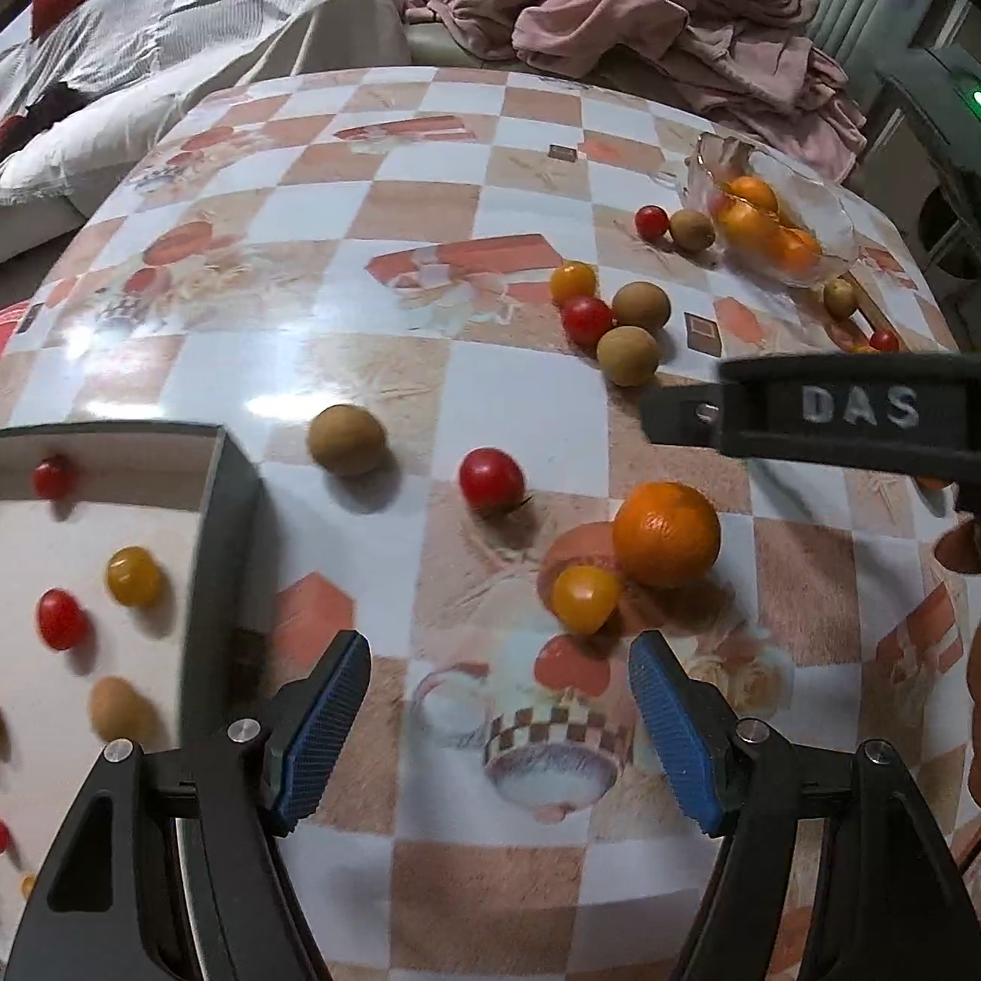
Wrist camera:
If the red tomato @ (492, 478) were packed so it is in the same image column as the large orange @ (664, 529), would that mean pushing it right? -> yes
In the camera image, which way should you not move to go from the large orange @ (664, 529) toward the red tomato @ (492, 478), right or left? -> right
If this photo were mirrored by mistake, on which side of the yellow cherry tomato @ (584, 594) would the tan round fruit @ (345, 441) appear, right or left? -> right
To swap the yellow cherry tomato @ (584, 594) and the tan round fruit @ (345, 441), which way should someone at the camera slide the tan round fruit @ (345, 441), right or left? -> right
